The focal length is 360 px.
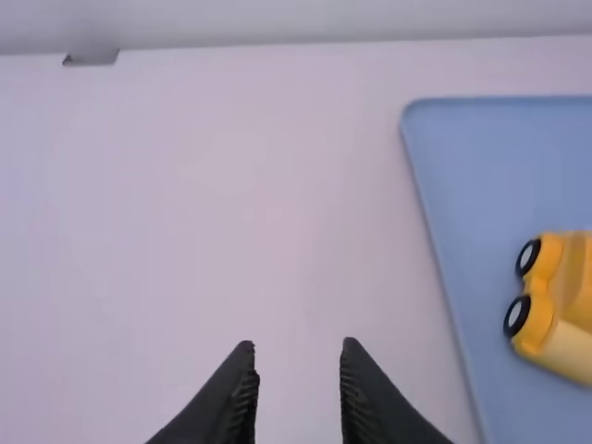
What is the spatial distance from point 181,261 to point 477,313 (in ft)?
0.717

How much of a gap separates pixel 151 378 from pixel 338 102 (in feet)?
1.029

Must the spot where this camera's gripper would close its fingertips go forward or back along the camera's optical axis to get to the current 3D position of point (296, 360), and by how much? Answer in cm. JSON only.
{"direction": "forward", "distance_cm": 14.1}

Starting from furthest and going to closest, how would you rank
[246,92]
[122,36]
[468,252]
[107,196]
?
[122,36] → [246,92] → [107,196] → [468,252]

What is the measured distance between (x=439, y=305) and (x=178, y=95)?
1.119 ft

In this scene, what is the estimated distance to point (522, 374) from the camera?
225 mm

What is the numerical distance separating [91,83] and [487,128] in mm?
441

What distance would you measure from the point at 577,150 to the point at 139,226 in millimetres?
405

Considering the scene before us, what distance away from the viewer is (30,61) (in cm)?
45.0

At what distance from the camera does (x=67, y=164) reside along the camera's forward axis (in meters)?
0.344

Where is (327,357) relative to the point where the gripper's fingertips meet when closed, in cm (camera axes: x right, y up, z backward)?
(1.9, -5.1, -14.2)

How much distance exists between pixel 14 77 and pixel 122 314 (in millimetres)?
366

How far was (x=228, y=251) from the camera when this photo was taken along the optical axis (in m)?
0.285

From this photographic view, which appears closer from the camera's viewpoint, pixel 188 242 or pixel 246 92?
pixel 188 242

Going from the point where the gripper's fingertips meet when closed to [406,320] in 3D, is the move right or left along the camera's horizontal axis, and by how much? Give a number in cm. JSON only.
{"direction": "right", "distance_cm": 7.5}

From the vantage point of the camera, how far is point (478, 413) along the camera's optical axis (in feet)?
0.699

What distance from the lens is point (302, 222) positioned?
0.983ft

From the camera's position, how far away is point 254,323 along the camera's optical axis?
251 mm

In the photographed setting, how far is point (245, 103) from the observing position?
1.289 feet

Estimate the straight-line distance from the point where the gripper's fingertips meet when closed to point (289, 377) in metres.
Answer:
0.149

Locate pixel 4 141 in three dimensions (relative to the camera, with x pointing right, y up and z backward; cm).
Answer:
(-29.6, 8.5, -36.3)

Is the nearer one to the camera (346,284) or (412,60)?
(346,284)

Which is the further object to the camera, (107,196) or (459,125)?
(459,125)

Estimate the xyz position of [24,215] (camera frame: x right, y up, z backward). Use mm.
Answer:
(-234, 9, -308)

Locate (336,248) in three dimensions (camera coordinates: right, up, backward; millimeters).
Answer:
(31, -17, -285)

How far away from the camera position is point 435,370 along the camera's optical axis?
231mm

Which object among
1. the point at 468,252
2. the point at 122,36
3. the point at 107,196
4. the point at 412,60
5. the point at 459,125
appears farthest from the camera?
the point at 122,36
